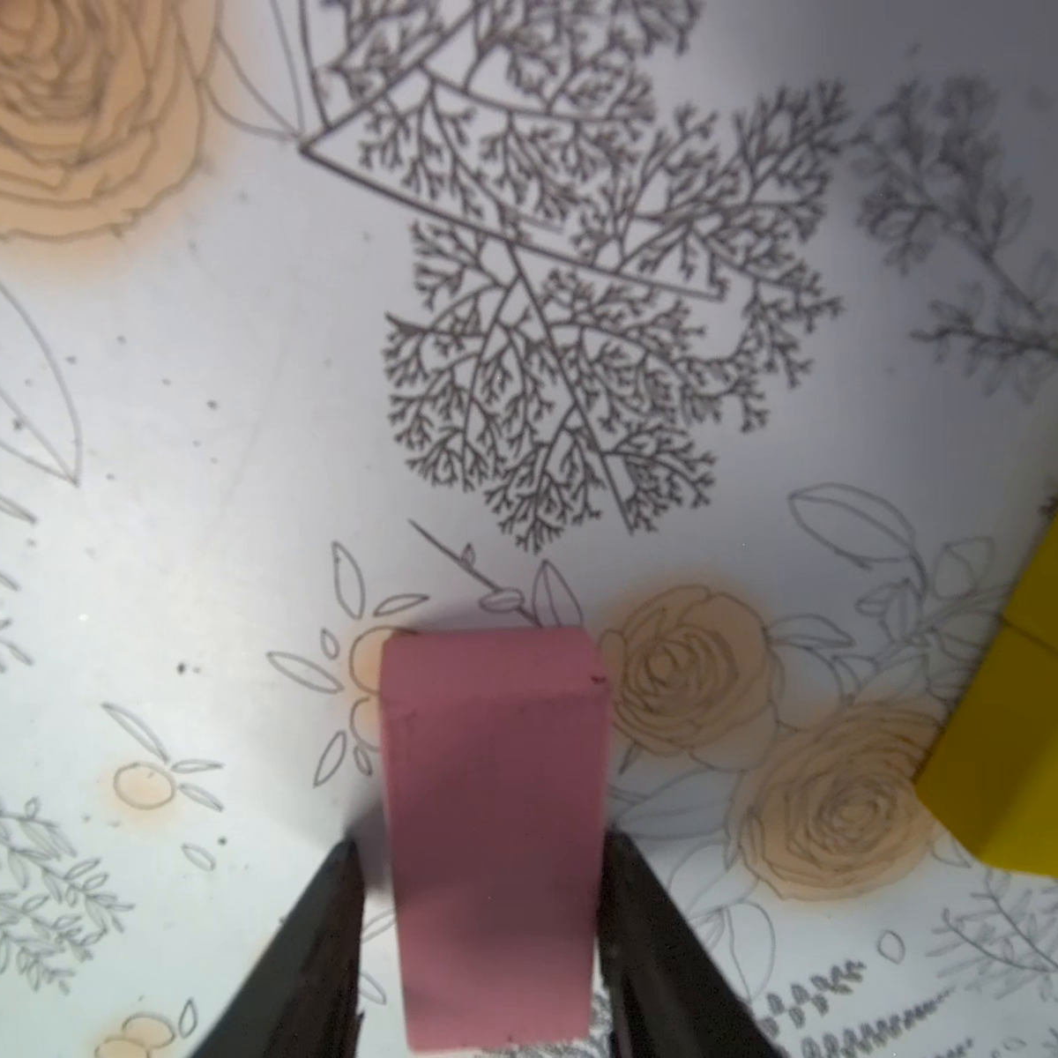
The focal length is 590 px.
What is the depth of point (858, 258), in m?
0.072
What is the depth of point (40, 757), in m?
0.087
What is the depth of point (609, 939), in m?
0.082
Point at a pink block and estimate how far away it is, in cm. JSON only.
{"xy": [494, 703], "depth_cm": 7.2}
